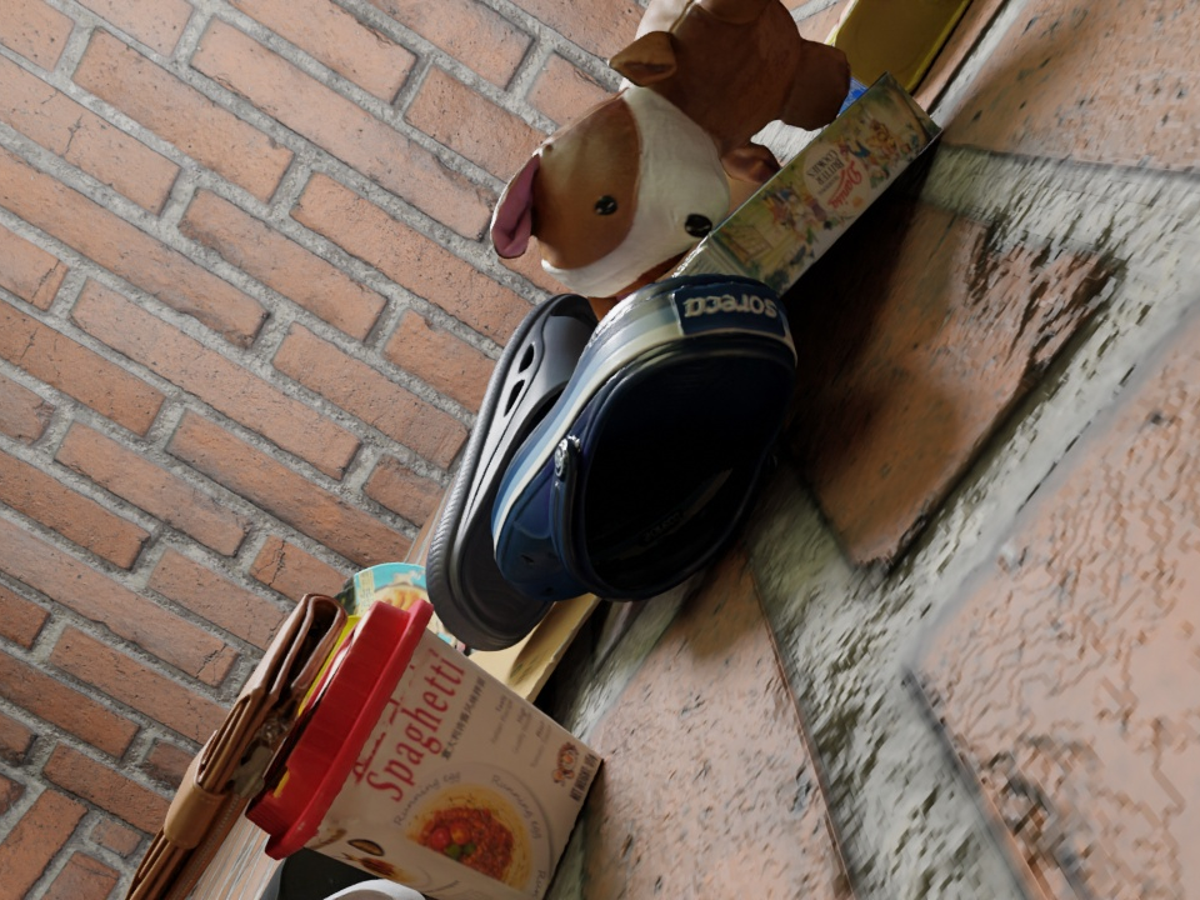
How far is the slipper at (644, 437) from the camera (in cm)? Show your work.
Opposite edges: (758, 280), (551, 600)
True span across the view ≈ 17.4 cm
Span in the image = √((758 − 551)² + (600 − 280)²) = 381 px
Focal length ≈ 1150 px
Depth = focal length × true span ÷ span in the image = 1150 × 17.4 ÷ 381 = 52.5 cm
